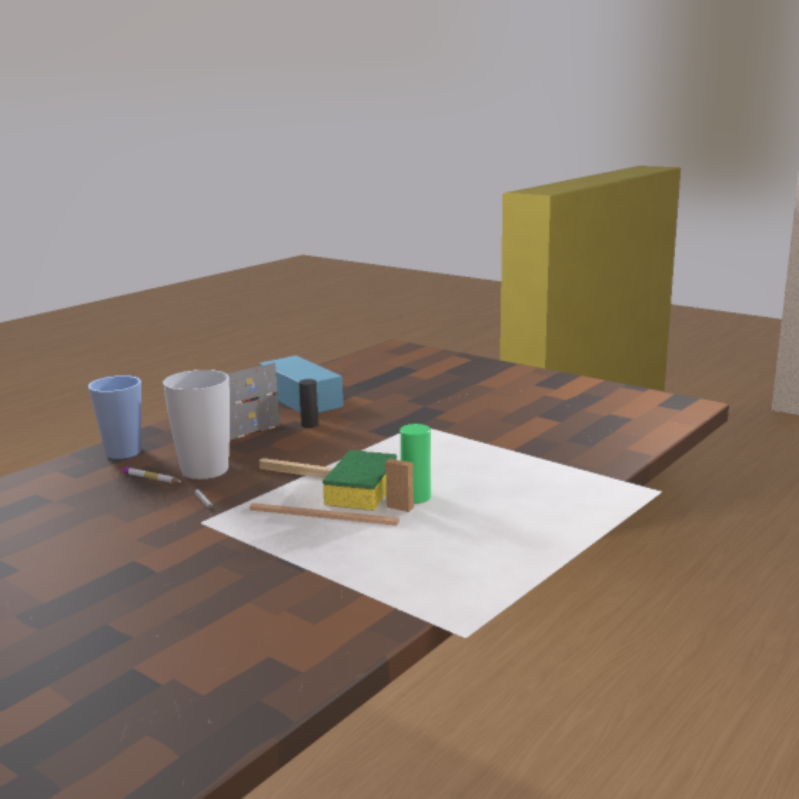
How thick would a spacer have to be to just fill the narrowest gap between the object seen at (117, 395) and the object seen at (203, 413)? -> 69 millimetres
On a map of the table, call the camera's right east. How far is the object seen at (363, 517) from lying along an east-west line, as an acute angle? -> 15°
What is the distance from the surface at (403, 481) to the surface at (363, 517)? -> 62 millimetres
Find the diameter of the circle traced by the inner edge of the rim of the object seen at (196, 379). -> 78 millimetres
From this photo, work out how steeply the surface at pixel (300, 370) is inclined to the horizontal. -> 0°
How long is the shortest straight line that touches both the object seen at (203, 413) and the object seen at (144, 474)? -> 17 millimetres
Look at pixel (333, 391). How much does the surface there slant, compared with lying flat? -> 90°
